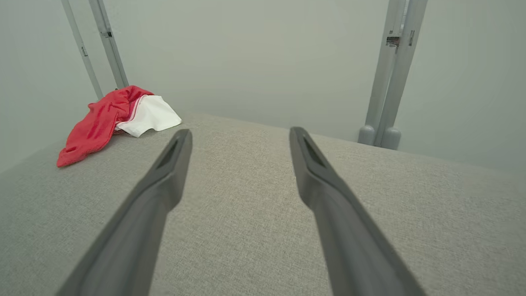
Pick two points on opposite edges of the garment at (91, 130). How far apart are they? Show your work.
Physical size ≈ 23.1 cm
Edge pixels: (58, 166), (133, 85)
Apparent size = √((133 − 58)² + (166 − 85)²) = 110 px
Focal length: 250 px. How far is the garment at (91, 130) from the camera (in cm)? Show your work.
Distance from the camera = focal length × physical size ÷ apparent size = 250 × 23.1 ÷ 110 = 52.5 cm
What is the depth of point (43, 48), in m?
0.747
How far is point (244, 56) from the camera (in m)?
0.731
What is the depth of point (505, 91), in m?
0.484
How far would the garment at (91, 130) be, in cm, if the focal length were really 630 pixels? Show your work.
Distance from the camera = focal length × physical size ÷ apparent size = 630 × 23.1 ÷ 110 = 132.3 cm
